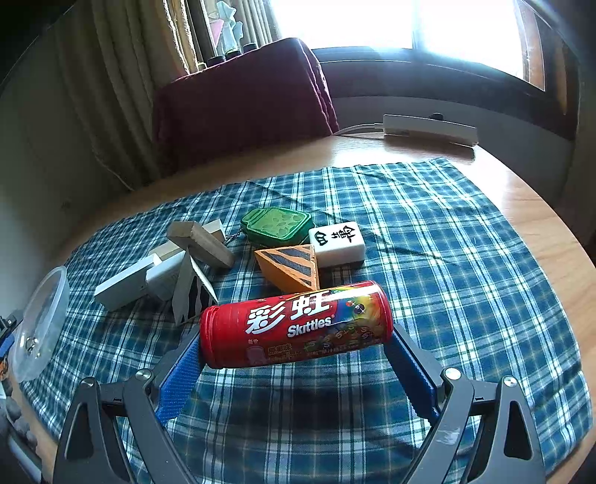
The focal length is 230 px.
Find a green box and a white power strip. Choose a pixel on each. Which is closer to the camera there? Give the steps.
Green box: at (270, 227), depth: about 18.7 cm
White power strip: at (464, 135), depth: about 28.5 cm
Depths: 18.7 < 28.5
Closer: green box
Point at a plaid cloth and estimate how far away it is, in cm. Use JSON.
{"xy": [466, 288], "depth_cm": 13.3}
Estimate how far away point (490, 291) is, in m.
0.125
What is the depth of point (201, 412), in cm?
11.0
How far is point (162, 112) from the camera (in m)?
0.425
